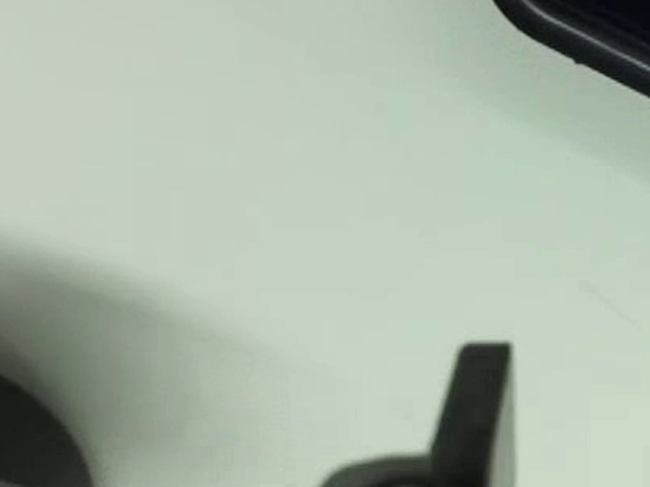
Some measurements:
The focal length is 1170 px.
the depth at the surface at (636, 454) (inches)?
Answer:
Estimated at 15.7in.
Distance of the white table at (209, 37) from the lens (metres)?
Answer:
Its depth is about 0.377m.
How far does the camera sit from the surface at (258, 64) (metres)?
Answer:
It's about 0.378m away.
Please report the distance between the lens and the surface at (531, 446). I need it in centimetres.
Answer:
Maybe 40.1cm.
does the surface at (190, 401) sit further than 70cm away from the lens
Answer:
No
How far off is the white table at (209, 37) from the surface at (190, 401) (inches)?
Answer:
I get 4.7in.
